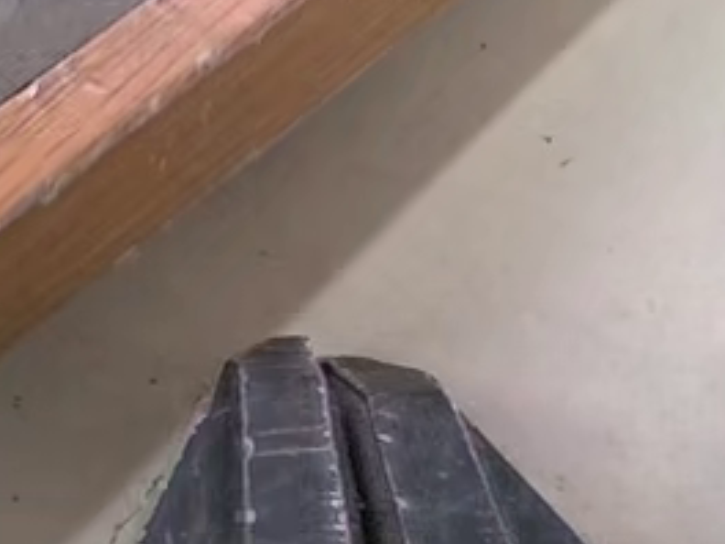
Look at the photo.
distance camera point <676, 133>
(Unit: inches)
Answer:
Around 5.3in
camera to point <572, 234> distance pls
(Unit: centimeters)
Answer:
Around 12.8cm
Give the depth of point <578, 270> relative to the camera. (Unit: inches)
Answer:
Around 5.0in
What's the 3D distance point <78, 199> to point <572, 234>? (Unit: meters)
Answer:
Around 0.061m
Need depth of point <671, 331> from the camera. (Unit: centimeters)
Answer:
Around 12.3cm
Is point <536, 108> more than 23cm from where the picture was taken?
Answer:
No
